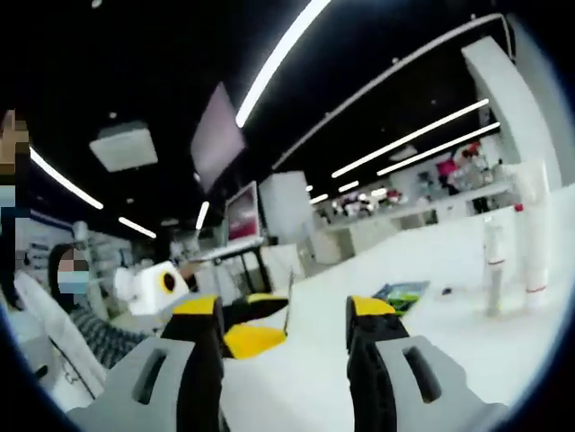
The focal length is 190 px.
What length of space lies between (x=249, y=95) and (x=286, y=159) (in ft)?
8.469

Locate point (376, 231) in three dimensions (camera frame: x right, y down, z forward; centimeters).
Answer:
(135.5, 24.0, 260.9)

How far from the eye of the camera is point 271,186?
15.443 ft

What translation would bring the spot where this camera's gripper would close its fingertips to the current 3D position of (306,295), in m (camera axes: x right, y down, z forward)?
(0.048, 0.171, 0.378)

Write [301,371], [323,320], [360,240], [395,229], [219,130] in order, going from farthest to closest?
[360,240], [395,229], [219,130], [323,320], [301,371]

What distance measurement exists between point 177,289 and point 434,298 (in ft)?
1.338

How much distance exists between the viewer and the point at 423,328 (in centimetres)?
18.5

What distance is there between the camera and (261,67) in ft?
5.029

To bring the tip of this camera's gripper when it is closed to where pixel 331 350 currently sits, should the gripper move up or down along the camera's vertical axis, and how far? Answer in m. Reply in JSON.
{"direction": "down", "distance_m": 0.147}

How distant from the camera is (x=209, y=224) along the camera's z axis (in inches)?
206.21

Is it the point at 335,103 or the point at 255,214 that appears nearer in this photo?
the point at 255,214

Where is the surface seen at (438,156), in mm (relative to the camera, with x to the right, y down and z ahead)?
(3862, -1499, 3488)

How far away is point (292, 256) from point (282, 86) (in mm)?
2284

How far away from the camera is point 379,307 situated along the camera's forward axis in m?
0.081

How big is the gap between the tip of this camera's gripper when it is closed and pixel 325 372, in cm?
16.1

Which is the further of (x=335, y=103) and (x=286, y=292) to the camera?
(x=335, y=103)

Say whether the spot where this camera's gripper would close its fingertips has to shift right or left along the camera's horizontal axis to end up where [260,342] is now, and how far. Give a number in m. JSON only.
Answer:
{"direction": "left", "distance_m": 0.032}

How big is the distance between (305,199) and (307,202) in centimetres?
11.1

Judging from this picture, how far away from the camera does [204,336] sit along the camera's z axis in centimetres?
6.4

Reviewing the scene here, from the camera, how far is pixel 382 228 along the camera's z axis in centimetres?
254.5

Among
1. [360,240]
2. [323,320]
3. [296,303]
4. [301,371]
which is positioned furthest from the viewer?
[360,240]

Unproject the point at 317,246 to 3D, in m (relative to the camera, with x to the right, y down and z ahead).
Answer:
(0.632, 0.606, 3.729)

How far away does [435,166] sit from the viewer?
3.577 meters

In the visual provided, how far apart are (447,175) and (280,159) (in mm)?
4125

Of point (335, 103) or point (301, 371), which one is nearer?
point (301, 371)

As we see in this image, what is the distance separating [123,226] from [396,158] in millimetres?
7664

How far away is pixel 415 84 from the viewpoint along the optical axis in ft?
6.665
